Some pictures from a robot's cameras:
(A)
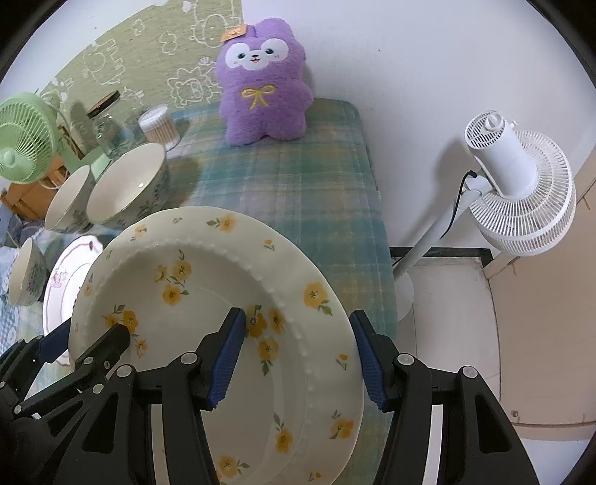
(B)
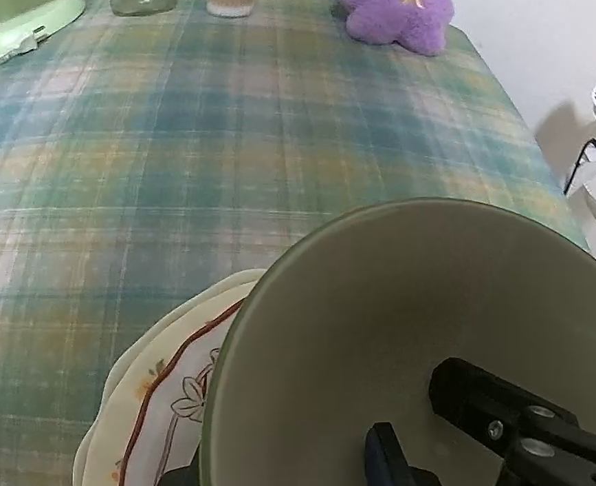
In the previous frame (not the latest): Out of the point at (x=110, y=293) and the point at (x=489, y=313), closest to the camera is the point at (x=110, y=293).
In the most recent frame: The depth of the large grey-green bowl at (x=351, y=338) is 110 millimeters.
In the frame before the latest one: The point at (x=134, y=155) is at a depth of 226 millimeters.
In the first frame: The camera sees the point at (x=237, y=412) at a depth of 106 millimeters.
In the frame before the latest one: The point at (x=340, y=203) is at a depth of 242 millimeters.
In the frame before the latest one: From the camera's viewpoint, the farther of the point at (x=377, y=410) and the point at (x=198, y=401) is the point at (x=377, y=410).
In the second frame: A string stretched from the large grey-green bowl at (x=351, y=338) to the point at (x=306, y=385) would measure 19 millimeters.
